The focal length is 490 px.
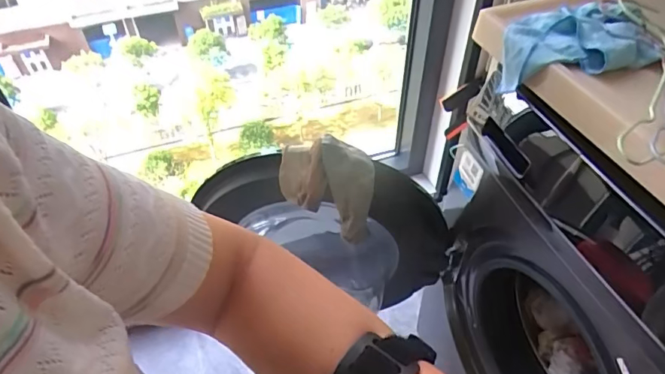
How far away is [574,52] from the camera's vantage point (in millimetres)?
608

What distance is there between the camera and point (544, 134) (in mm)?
1037

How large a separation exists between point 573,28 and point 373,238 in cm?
45.6

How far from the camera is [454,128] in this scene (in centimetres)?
112.6

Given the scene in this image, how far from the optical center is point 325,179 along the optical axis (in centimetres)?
77.8

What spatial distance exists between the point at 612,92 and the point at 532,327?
55.2 centimetres

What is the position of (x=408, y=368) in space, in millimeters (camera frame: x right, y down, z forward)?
(40, 97, 261)

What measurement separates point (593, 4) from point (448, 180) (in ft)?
2.066

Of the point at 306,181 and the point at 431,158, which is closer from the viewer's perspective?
the point at 306,181

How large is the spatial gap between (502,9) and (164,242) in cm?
61.5

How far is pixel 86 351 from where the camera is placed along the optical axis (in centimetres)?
19.9

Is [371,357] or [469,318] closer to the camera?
[371,357]

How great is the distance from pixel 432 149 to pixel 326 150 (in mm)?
604

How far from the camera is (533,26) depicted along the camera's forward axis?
665 mm

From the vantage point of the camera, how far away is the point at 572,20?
63.4 centimetres

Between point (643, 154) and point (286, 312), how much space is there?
15.51 inches

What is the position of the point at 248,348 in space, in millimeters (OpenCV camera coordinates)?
(-52, 100, 301)

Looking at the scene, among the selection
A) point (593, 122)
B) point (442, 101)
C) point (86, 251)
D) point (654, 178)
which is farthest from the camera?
point (442, 101)

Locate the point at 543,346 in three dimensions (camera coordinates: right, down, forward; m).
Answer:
(0.416, 0.316, 0.963)

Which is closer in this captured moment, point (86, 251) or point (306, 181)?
point (86, 251)

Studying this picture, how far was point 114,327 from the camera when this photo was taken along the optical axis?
220 millimetres

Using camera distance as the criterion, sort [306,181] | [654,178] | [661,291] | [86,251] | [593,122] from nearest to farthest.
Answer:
[86,251], [654,178], [593,122], [306,181], [661,291]

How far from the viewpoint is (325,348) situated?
0.276m
